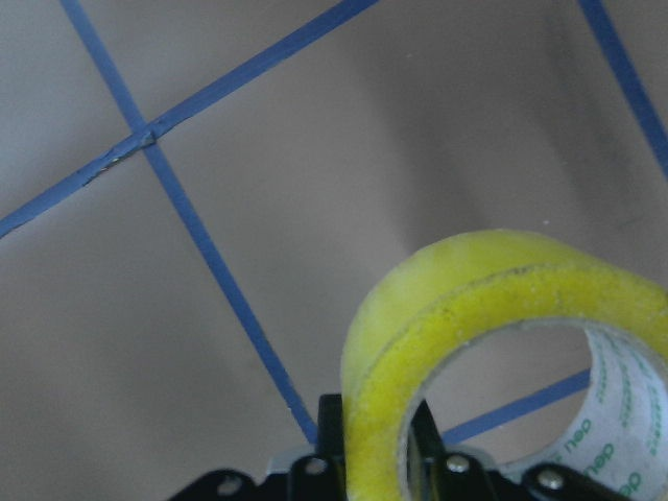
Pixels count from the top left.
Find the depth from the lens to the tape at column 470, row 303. The depth is 12.3 centimetres.
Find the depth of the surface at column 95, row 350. The depth is 30.1 centimetres.
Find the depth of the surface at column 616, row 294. The depth is 12.5 centimetres.
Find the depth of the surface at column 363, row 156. The depth is 26.3 centimetres.
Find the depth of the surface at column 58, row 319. The depth is 30.1 centimetres.
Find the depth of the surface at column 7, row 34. The depth is 27.7 centimetres.
